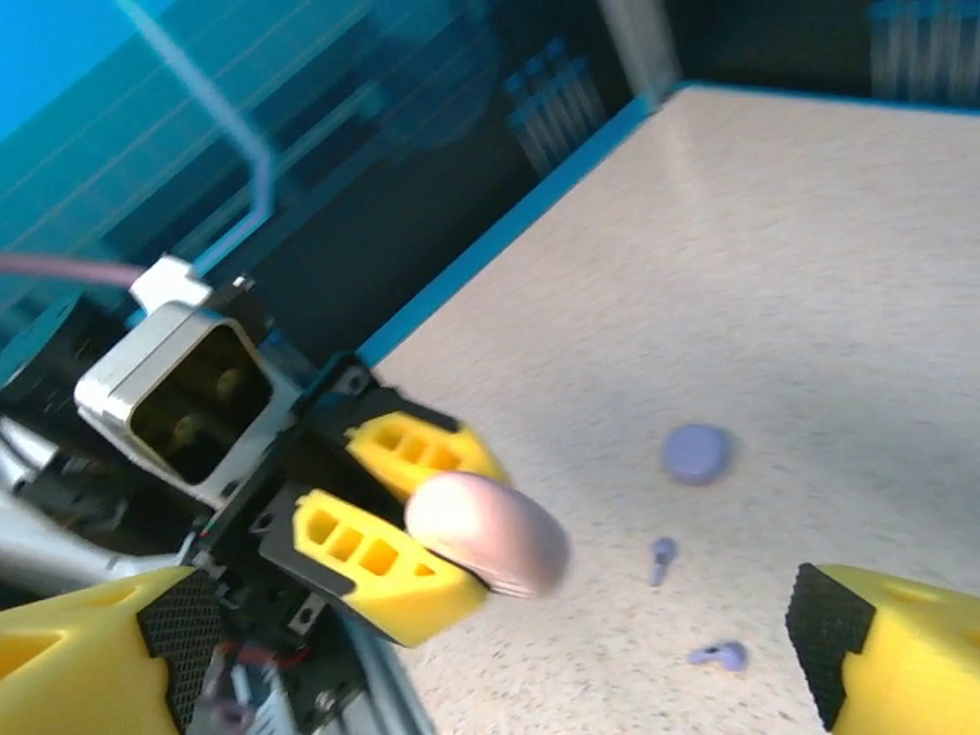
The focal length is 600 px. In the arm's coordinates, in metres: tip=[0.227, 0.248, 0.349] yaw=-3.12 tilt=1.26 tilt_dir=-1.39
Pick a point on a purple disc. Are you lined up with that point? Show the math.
Purple disc: pixel (697, 452)
Spot straight below the gripper: below the picture
Gap right in the picture ≈ 0.009 m
Gap up in the picture ≈ 0.231 m
Picture right, in the arm's axes = (cos(yaw), sin(yaw)) = (cos(-3.12), sin(-3.12)) = (-1.000, -0.022)
Picture up, in the arm's axes = (-sin(yaw), cos(yaw)) = (0.022, -1.000)
Move = gap right · picture right + gap up · picture up = 0.009 · (-1.000, -0.022) + 0.231 · (0.022, -1.000) = (-0.004, -0.231) m
Goal = tip + move = (0.227, 0.248) + (-0.004, -0.231) = (0.223, 0.017) m
Distance to move = √((-0.004)² + (-0.231)²) = 0.231 m
Lined up (within 0.02 m)? 0.231 ≥ 0.02, so no
